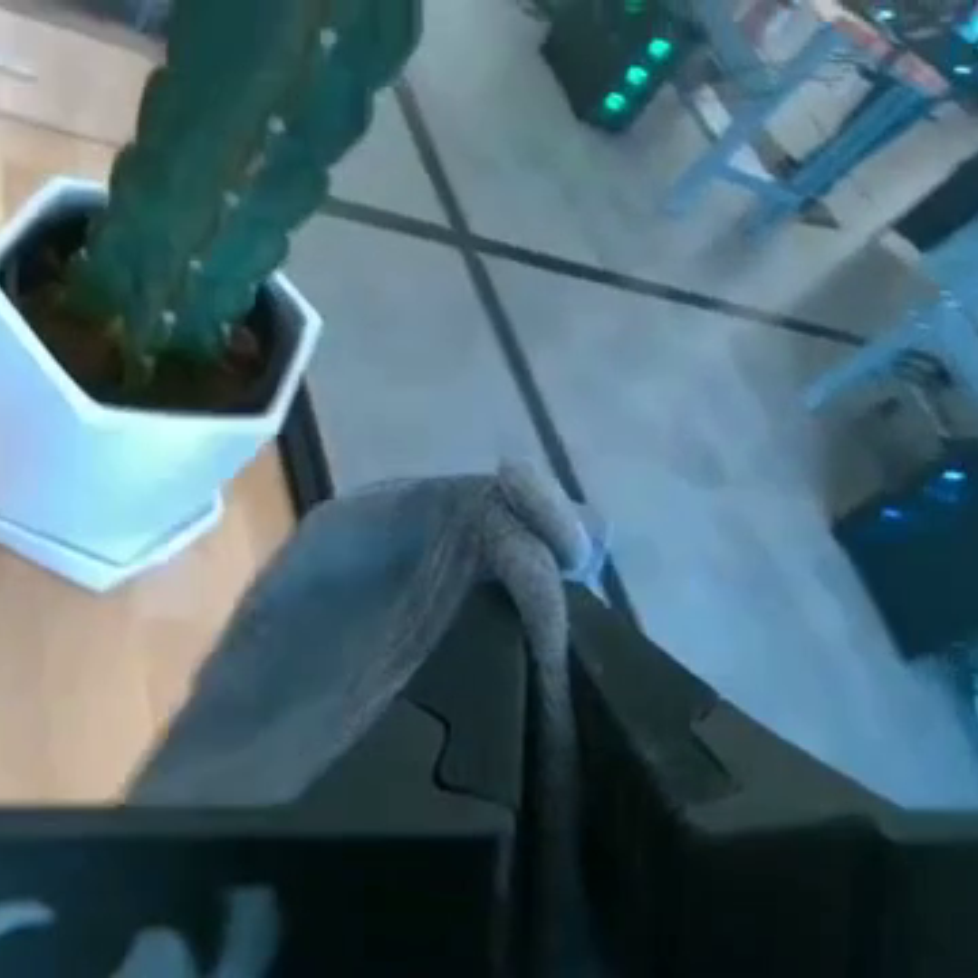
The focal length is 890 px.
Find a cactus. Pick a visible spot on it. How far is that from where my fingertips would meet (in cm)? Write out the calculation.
Where the fingertips would meet: at (515, 640), depth ~ 10.9 cm
Cactus: at (256, 104), depth ~ 26.9 cm
Forward = object depth - fingertip depth = 26.9 - 10.9 = 16.0 cm
Right of the fingertips ~ -6.3 cm
Down from the fingertips ~ -13.6 cm
Total distance = sqrt(forward**2 + right**2 + down**2) = sqrt(16.0**2 + (-6.3)**2 + (-13.6)**2) = 21.9 cm
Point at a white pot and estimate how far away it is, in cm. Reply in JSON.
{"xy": [99, 476], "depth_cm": 34.5}
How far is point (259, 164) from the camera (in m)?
0.28
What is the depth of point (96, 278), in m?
0.34
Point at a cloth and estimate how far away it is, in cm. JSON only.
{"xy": [359, 593], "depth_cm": 12.5}
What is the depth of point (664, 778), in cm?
6.0
